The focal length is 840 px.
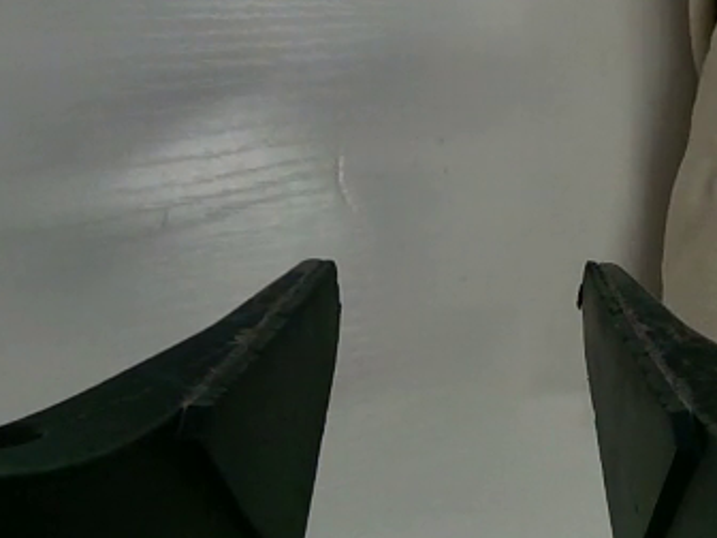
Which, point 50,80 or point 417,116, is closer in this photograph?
point 50,80

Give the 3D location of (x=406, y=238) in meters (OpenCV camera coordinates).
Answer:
(0.013, -0.009, 0.228)

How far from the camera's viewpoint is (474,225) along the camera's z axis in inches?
9.36

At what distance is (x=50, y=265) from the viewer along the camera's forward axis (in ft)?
0.61

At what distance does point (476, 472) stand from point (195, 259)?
4.98 inches

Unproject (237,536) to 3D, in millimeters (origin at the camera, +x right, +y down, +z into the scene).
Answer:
(-12, 28, 95)

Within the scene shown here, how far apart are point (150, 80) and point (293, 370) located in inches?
3.53

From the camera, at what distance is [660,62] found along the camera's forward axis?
0.820ft

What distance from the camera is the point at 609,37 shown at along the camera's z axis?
0.24m

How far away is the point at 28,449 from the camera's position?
7.5cm

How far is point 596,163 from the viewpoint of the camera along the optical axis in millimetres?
252

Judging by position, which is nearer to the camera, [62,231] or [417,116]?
[62,231]

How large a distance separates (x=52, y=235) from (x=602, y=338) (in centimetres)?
11.9

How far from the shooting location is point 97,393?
95 millimetres

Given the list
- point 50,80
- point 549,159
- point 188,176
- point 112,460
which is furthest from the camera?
point 549,159

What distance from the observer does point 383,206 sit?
8.69 inches

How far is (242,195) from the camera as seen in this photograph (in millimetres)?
201

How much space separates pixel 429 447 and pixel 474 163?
89 millimetres

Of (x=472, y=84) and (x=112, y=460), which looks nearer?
(x=112, y=460)

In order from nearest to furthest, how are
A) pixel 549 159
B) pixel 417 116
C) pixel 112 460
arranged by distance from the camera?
pixel 112 460 < pixel 417 116 < pixel 549 159

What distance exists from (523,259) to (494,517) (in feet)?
0.31

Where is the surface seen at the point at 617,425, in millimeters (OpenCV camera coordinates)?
(34, 20, 107)

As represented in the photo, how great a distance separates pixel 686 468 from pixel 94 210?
0.15m
